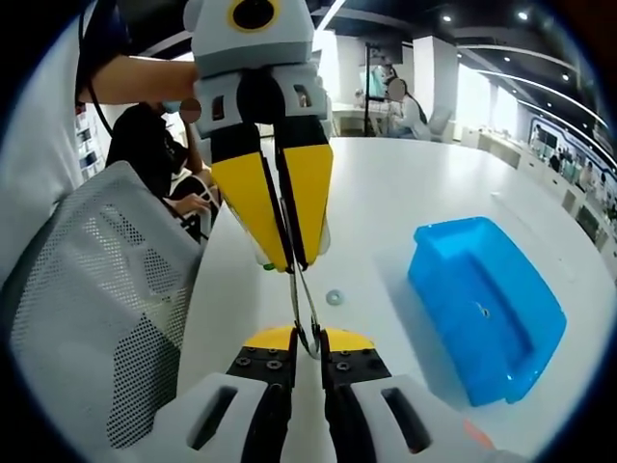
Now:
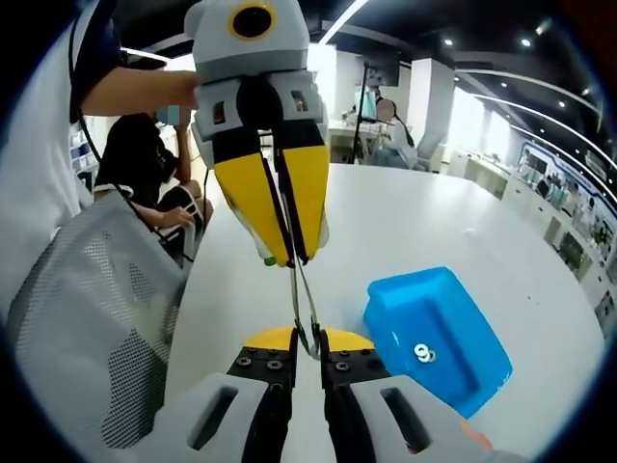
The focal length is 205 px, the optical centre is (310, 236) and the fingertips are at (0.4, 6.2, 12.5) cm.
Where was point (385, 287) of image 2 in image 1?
[432, 233]
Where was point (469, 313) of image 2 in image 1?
[518, 264]
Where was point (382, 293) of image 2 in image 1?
[430, 239]
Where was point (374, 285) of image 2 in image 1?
[421, 230]
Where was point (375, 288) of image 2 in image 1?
[423, 233]
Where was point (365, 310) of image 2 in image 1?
[411, 264]
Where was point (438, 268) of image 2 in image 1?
[478, 218]
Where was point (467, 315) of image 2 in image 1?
[514, 266]
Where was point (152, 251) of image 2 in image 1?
[164, 222]
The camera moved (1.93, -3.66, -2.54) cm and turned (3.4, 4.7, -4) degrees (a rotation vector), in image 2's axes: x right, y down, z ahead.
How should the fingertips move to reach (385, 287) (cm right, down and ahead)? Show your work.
Match in image 1: (432, 233)
Lens distortion: too large to triangulate
Depth ≈ 19.7 cm
Right of the camera ≈ 7.7 cm
Down from the camera ≈ 5.3 cm
From the fingertips = (right, down, depth) - fingertips = (7.7, 5.3, 19.7) - (0.4, 6.2, 12.5) = (7.3, -0.9, 7.2) cm
If I closed now, would that point be between the fingertips? no
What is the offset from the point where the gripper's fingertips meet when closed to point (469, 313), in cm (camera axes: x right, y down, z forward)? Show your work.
Match in image 1: (518, 264)
Lens distortion: too large to triangulate
Depth ≈ 16.8 cm
Right of the camera ≈ 18.2 cm
Down from the camera ≈ 8.8 cm
From the fingertips = (right, down, depth) - fingertips = (18.2, 8.8, 16.8) - (0.4, 6.2, 12.5) = (17.8, 2.6, 4.3) cm
If I closed now, would that point be between the fingertips? no
